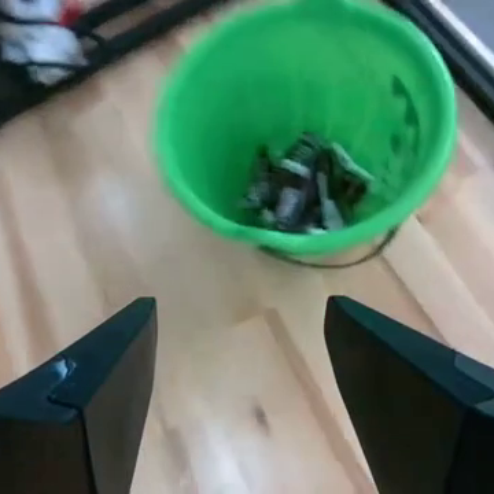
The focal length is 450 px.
(1) How far sideways, vertically and forward or back is the green bucket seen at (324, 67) from the tool tip?
Solution: Right: 0.069 m, up: 0.062 m and forward: 0.241 m
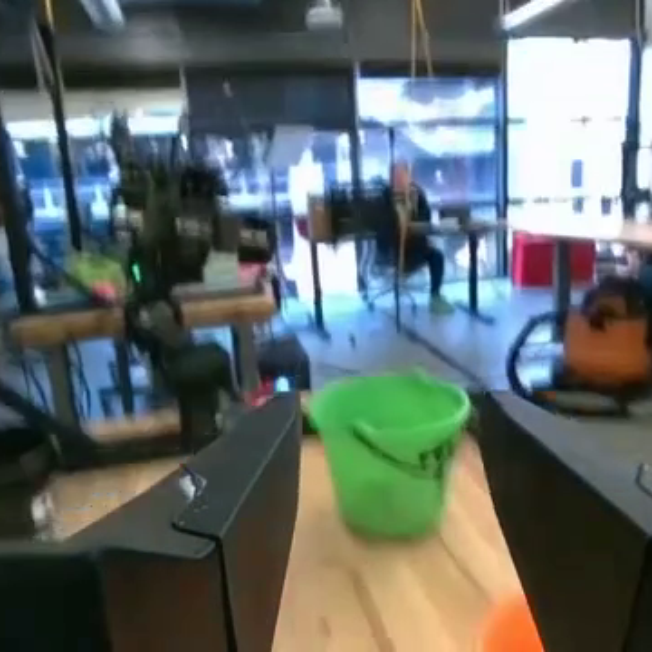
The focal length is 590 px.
(2) How far sideways, vertically and forward or back is the orange bucket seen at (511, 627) from the tool tip?
Solution: Right: 0.082 m, down: 0.230 m and forward: 0.161 m
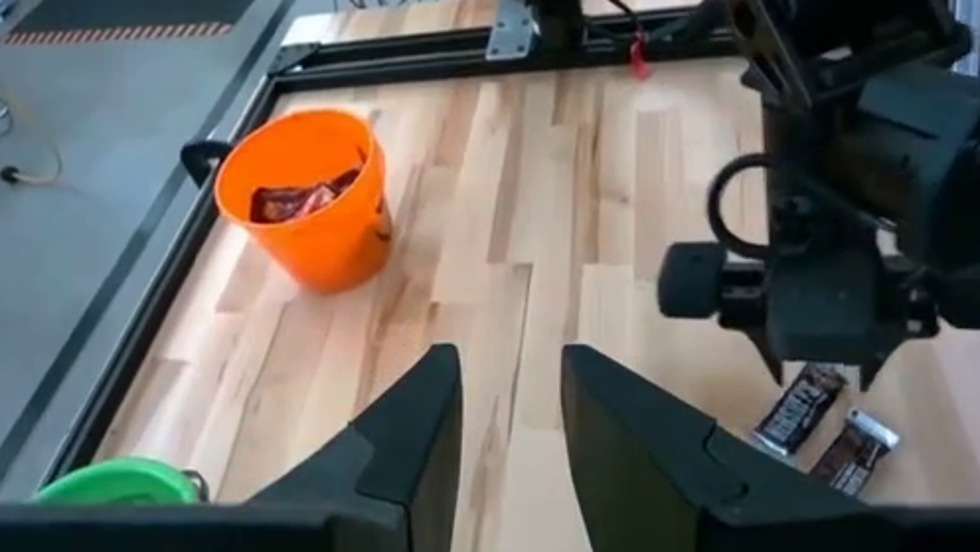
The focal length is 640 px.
(3) How far sideways, vertically and forward or back is the dark brown candy bar seen at (797, 412) from the tool tip?
Solution: Right: 0.223 m, down: 0.191 m and forward: 0.277 m
